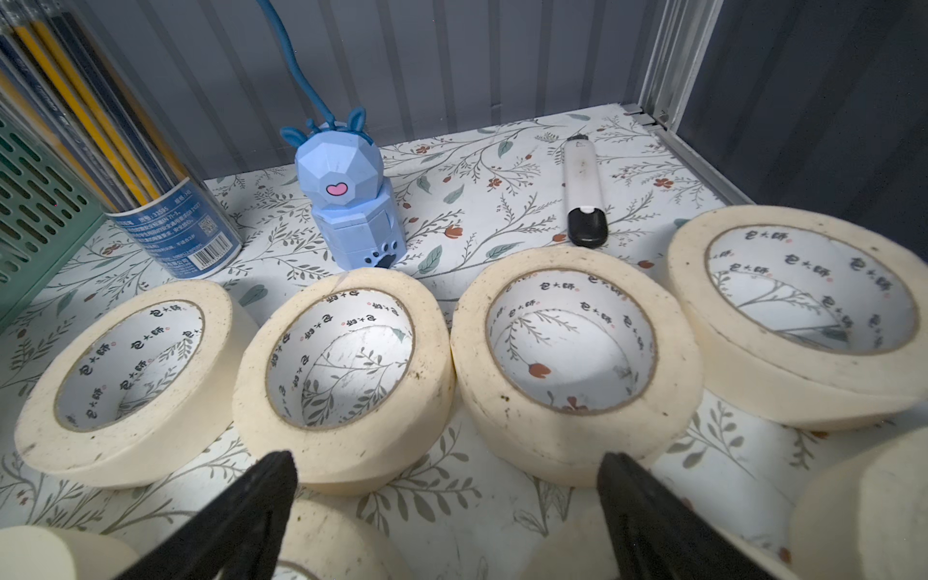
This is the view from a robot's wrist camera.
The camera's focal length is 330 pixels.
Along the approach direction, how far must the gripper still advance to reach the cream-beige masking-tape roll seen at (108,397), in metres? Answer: 0.095
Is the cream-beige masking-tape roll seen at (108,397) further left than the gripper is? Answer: yes
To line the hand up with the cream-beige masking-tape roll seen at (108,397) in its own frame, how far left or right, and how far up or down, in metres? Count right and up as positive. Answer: -0.225, -0.069
